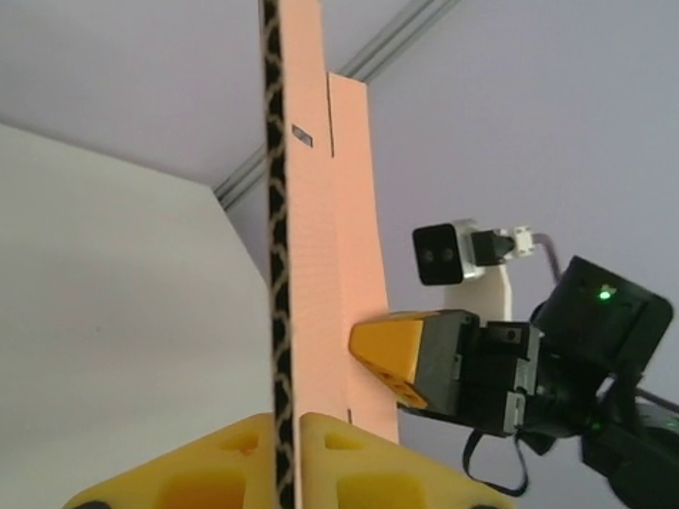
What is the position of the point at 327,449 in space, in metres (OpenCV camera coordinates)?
(-0.002, 0.027, 0.078)

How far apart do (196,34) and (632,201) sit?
57.2cm

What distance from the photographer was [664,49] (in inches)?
28.45

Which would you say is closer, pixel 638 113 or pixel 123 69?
pixel 123 69

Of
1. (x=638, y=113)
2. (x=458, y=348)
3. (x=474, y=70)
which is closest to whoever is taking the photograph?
(x=458, y=348)

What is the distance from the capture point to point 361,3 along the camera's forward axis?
767 millimetres

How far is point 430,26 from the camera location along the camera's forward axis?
836mm

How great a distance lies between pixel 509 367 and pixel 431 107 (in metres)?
0.570

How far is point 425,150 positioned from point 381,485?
787 millimetres

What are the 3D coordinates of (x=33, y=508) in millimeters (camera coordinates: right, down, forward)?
(-202, 168, 355)

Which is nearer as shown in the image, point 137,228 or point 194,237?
point 137,228

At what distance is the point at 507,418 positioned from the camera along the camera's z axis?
32.9cm

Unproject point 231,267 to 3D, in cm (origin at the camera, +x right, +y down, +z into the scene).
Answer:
(-15.6, 1.8, 79.9)

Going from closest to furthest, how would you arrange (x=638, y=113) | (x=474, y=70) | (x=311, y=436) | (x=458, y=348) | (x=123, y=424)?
(x=311, y=436) < (x=458, y=348) < (x=123, y=424) < (x=638, y=113) < (x=474, y=70)

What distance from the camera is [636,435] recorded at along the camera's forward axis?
0.366 metres

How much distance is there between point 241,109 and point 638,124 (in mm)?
523

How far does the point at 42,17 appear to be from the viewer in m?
0.505

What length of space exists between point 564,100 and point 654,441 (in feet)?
1.715

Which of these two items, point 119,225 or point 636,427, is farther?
point 119,225

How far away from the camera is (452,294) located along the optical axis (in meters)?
0.399

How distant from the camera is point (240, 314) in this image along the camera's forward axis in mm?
735

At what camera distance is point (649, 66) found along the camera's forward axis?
0.727 m

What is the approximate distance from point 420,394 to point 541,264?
1.668 ft
